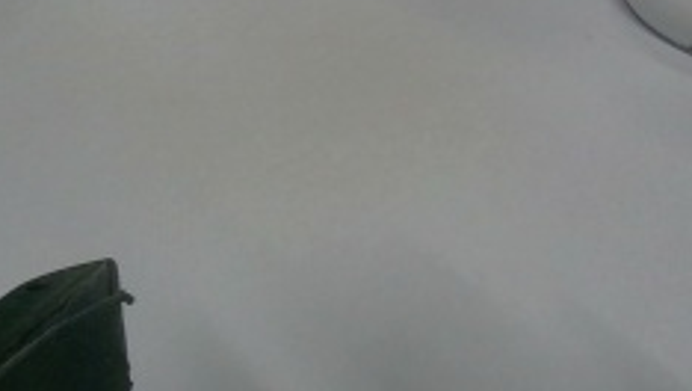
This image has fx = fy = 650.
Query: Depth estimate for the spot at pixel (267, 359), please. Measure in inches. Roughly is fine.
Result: 6 inches
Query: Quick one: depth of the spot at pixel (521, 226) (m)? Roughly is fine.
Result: 0.18 meters
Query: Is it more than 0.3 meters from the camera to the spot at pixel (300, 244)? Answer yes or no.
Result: no
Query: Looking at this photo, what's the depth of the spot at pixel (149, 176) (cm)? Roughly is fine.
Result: 20 centimeters
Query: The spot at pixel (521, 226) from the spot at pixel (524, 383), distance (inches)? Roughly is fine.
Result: 2 inches
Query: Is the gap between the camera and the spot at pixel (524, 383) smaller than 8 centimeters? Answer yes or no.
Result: no
